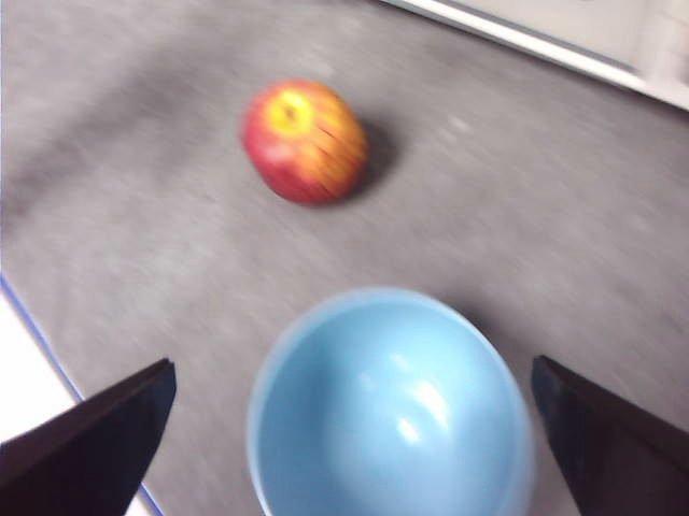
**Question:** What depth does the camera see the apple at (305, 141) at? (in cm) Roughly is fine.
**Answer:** 29 centimeters

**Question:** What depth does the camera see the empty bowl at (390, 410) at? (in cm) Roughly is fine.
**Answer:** 26 centimeters

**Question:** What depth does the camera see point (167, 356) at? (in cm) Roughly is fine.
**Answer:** 32 centimeters

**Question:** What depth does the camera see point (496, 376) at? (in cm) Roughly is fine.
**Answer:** 21 centimeters

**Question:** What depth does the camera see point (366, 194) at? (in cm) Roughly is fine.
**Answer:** 33 centimeters

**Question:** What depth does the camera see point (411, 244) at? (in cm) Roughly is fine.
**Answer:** 30 centimeters

